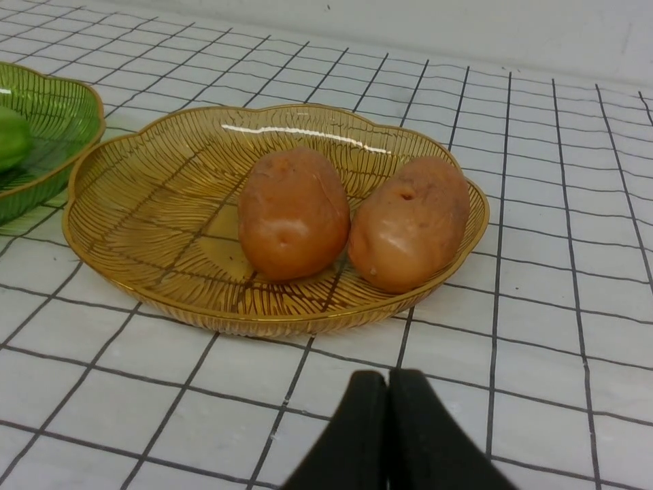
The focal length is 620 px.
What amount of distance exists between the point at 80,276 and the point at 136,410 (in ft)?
0.359

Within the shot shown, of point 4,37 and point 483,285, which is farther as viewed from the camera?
point 4,37

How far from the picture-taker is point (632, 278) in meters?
0.384

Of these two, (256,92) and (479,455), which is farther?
(256,92)

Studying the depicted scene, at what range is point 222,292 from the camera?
13.97 inches

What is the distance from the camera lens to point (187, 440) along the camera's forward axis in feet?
0.897

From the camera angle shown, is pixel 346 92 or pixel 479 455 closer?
pixel 479 455

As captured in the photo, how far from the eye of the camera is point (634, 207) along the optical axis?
1.495ft

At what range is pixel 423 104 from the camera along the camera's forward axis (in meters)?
0.601

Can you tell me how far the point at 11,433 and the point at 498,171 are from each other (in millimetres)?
378

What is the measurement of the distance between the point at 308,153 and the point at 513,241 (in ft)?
0.507

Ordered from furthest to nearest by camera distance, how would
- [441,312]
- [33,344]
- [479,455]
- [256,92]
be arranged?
1. [256,92]
2. [441,312]
3. [33,344]
4. [479,455]

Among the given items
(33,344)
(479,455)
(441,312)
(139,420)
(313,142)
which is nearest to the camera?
(479,455)

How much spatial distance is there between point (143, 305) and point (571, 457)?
231 millimetres

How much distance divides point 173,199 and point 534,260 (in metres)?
0.245

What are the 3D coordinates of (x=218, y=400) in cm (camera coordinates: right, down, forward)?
(-5.0, 7.3, 29.2)

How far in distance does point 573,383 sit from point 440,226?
0.106m

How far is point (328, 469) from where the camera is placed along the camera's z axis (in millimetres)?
80

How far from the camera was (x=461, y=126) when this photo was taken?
1.838 feet

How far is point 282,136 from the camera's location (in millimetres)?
471

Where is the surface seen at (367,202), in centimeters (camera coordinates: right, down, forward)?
(2.3, -2.3, 33.9)

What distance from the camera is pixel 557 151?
0.529 metres

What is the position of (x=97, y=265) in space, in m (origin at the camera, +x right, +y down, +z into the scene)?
(-0.114, 0.010, 0.319)
